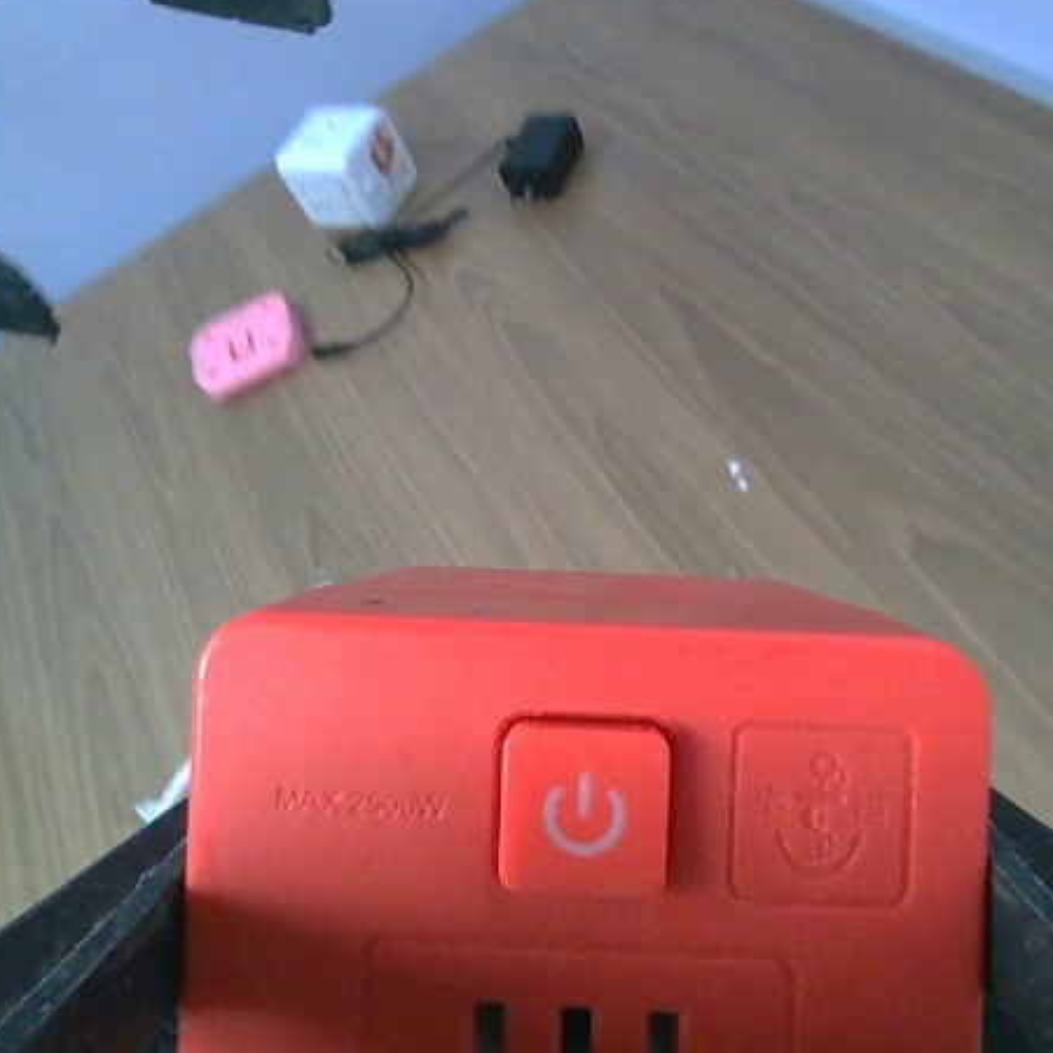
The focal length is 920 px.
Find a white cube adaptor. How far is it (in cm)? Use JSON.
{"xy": [345, 164], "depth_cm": 54.6}
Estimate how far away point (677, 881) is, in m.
0.066
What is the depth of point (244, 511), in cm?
48.7
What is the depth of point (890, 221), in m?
0.463
